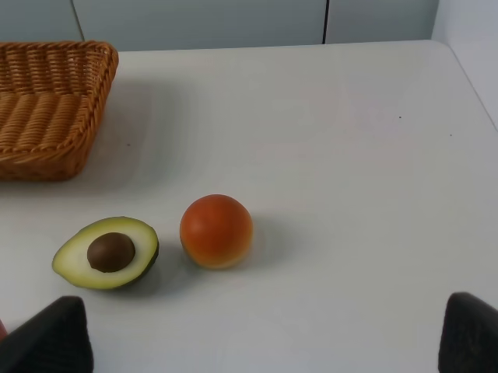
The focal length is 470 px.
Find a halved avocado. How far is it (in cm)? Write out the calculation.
Position in the image: (120, 245)
Endpoints: (63, 277), (154, 231)
Size in the image = sqrt((154 - 63)^2 + (277 - 231)^2) = 102 px
True size: about 8.3 cm
Distance = focal length * true size / size in the image = 470 * 8.3 / 102 = 38.2 cm
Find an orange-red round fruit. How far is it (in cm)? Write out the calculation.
Position in the image: (216, 223)
Endpoints: (216, 194), (216, 268)
Size in the image = 268 - 194 = 74 px
True size: about 6.5 cm
Distance = focal length * true size / size in the image = 470 * 6.5 / 74 = 41.3 cm
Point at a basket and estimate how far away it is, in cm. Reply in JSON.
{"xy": [54, 83], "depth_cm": 57.0}
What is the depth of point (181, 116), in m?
0.56
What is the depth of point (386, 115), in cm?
55.7
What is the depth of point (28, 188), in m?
0.49
